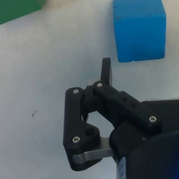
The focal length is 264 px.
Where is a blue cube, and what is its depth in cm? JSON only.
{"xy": [140, 27], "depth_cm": 25.2}
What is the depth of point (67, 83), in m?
0.356
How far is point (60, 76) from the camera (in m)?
0.349
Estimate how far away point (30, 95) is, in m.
0.368
